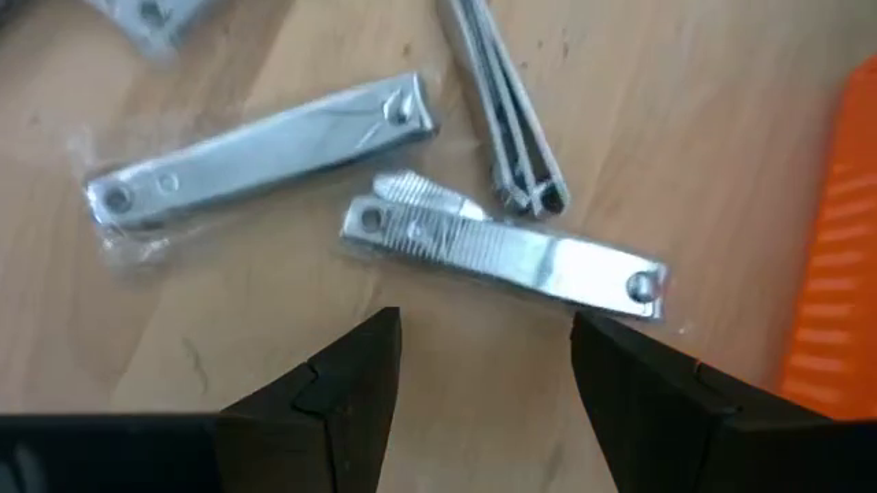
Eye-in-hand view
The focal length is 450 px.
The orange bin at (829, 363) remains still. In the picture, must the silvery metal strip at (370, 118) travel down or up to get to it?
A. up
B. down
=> B. down
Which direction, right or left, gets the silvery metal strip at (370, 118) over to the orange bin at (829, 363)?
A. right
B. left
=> A. right
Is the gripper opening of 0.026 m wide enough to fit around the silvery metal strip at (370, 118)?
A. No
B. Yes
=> B. Yes
